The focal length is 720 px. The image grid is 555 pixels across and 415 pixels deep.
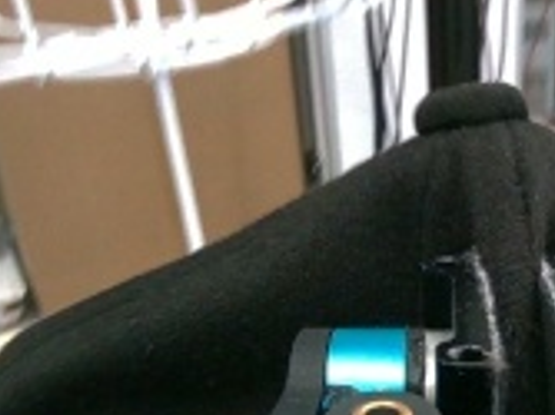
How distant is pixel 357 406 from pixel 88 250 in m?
1.931

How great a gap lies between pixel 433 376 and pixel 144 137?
1.838m

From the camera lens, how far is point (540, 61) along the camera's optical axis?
2.855 meters

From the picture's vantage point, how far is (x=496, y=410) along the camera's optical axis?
0.259ft

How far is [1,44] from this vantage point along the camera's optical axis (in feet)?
6.033

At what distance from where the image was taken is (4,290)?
2.098 metres

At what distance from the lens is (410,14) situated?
4.367 ft

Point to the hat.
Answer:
(224, 376)

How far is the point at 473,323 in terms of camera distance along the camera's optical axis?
87mm

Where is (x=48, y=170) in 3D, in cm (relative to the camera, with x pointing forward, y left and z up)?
(188.0, 53.0, 8.0)

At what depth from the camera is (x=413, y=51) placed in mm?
1364

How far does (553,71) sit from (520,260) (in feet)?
9.900

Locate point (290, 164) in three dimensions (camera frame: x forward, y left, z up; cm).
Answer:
(192.0, -4.2, 10.9)

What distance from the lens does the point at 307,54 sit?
74.22 inches
